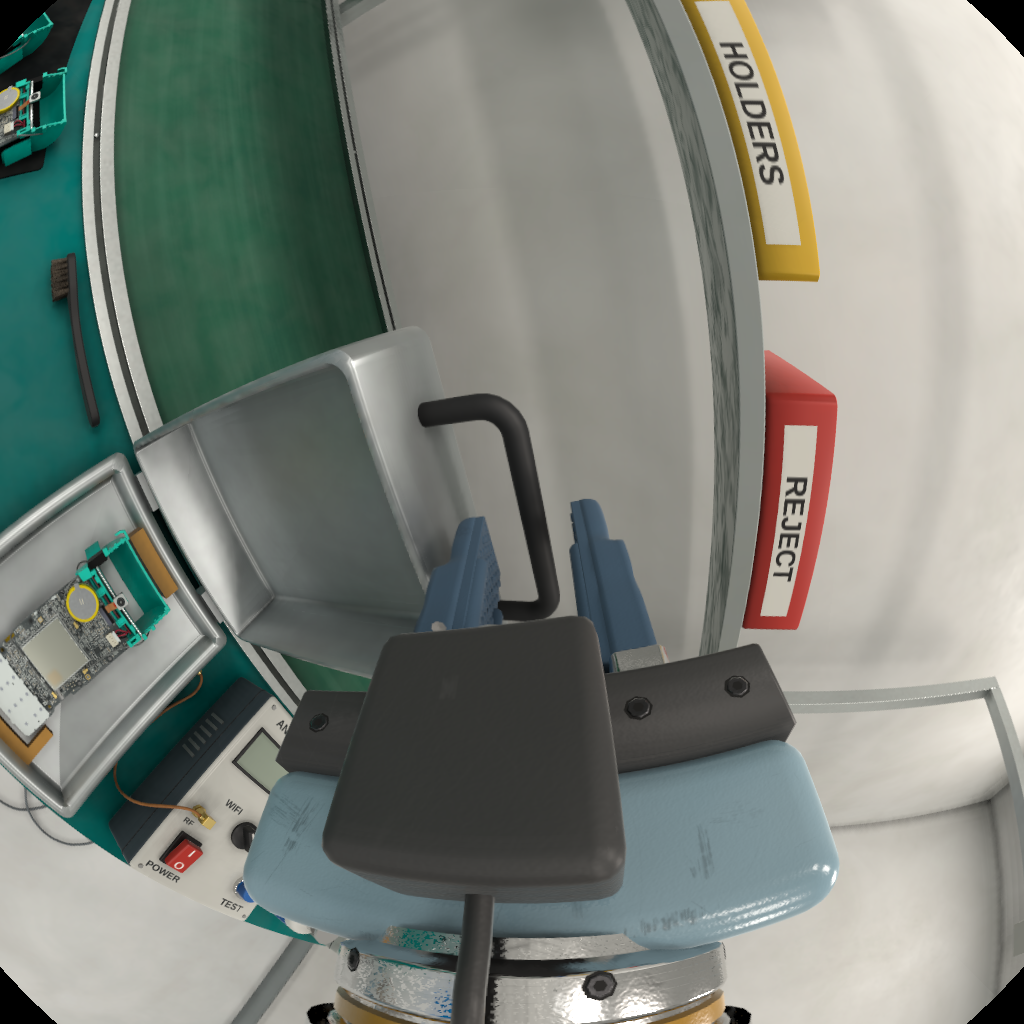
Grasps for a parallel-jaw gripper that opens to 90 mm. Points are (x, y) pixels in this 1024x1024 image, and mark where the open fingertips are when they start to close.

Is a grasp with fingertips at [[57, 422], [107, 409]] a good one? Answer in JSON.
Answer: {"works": false, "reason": "off_balance"}

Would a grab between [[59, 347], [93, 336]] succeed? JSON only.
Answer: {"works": true}

